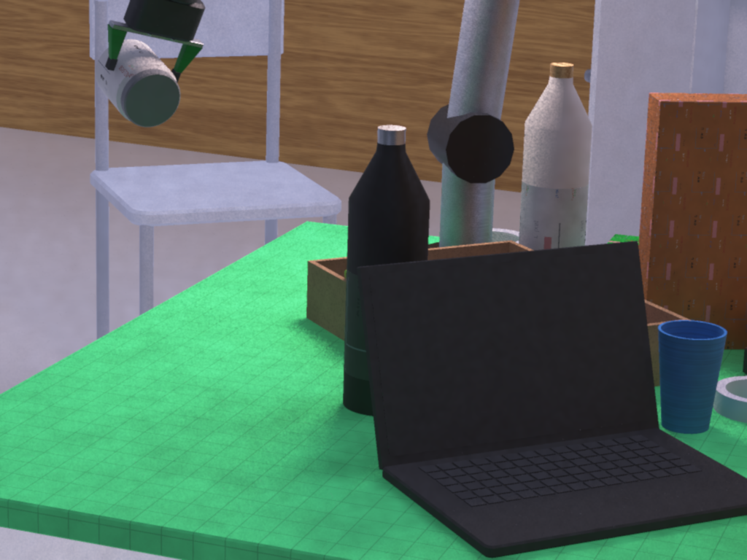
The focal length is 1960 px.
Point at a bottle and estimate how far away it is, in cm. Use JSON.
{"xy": [556, 166], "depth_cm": 253.8}
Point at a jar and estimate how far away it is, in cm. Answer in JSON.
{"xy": [139, 84], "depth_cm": 248.4}
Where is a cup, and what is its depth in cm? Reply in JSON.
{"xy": [689, 373], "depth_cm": 208.1}
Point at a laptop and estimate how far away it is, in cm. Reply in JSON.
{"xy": [529, 400], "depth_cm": 202.3}
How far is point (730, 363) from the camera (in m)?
2.36
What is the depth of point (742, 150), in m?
2.34
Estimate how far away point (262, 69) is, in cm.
645.8
